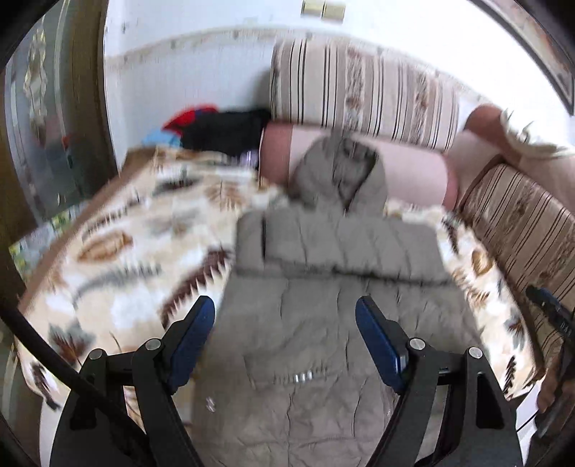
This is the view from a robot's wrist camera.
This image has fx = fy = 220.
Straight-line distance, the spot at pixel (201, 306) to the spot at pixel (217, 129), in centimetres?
80.7 centimetres
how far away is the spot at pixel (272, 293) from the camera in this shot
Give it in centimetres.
36.0 centimetres
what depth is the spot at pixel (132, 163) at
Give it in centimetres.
67.8 centimetres
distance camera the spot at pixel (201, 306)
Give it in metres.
0.096 metres
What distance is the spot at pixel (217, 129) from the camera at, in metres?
0.730 metres
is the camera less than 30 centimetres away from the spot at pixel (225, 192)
no
